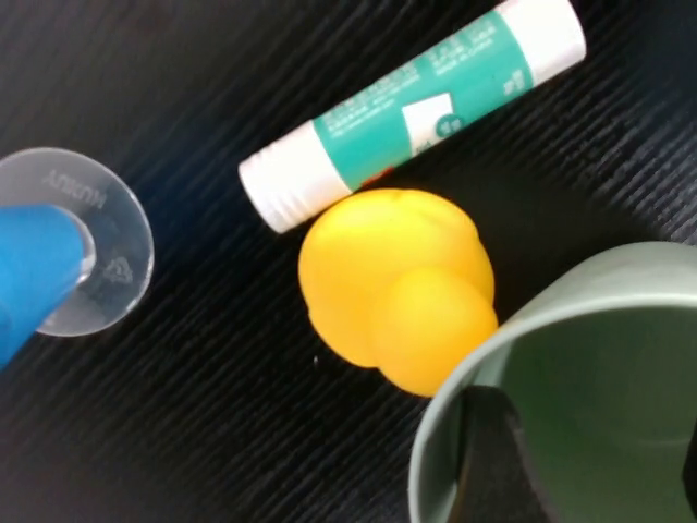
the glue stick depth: 0.153 m
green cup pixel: <588, 361>
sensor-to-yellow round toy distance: 0.148 m
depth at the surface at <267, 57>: 0.174 m
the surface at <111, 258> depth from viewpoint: 0.182 m
